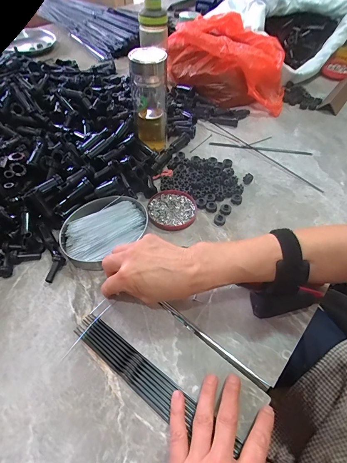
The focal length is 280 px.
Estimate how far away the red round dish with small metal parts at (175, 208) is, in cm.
47.0
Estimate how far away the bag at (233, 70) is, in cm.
72.9
